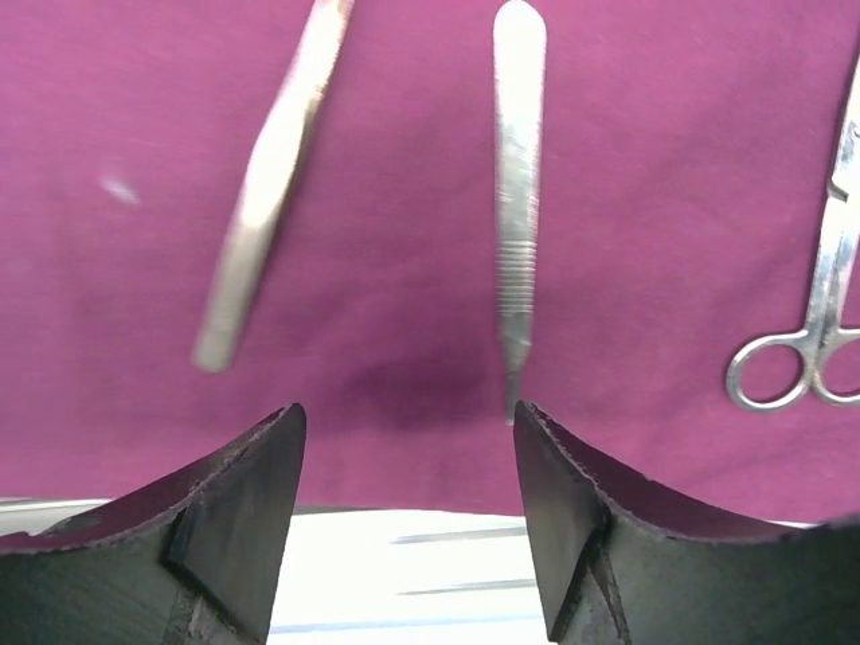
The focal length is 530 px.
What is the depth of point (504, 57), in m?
0.137
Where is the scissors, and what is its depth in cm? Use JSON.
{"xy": [816, 341], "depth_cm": 16.5}
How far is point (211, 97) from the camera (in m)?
0.143
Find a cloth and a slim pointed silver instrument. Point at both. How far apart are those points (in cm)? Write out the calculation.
Cloth: at (691, 124), depth ≈ 14.2 cm
Slim pointed silver instrument: at (282, 140), depth ≈ 14.4 cm
Gap across the image ≈ 11.2 cm
Depth gap = 14.4 - 14.2 = 0.2 cm
Distance = √(gap across the image² + depth gap²) = √(11.2² + 0.2²) = 11.2 cm
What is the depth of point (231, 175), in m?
0.151
